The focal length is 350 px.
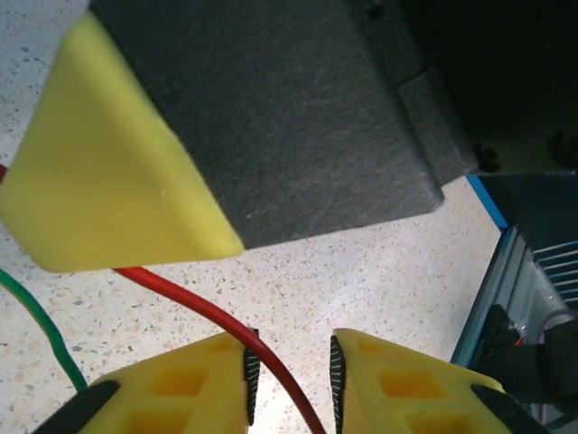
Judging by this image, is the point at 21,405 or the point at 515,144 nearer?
the point at 515,144

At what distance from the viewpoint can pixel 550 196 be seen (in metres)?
0.582

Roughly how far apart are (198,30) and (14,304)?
0.714 feet

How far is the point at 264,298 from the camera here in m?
0.285

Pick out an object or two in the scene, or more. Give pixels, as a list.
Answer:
- red cable [194,303]
- green cable [42,323]

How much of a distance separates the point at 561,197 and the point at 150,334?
64.9 centimetres

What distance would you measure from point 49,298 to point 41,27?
0.198 meters

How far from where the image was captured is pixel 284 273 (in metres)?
0.305

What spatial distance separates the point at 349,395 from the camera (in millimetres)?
74

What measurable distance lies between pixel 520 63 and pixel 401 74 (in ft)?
0.053

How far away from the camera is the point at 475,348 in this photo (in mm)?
428

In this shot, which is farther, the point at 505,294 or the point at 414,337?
the point at 505,294

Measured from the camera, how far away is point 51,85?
0.043 m

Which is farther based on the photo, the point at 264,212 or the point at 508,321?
the point at 508,321

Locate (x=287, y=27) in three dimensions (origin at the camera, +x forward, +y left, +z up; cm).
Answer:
(4.5, 0.0, 2.4)

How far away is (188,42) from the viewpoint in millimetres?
43

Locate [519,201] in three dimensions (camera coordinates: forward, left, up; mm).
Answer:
(613, -406, 27)

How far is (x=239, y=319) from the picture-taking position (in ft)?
0.873
